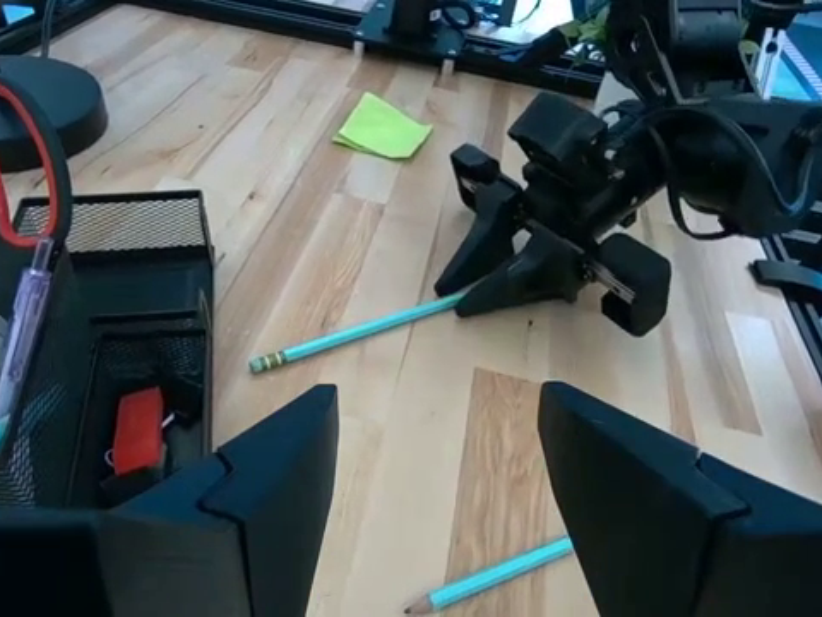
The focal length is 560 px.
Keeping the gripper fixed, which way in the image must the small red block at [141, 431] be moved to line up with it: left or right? right
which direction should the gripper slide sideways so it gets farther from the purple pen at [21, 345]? right
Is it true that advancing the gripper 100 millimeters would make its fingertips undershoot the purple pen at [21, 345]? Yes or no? no
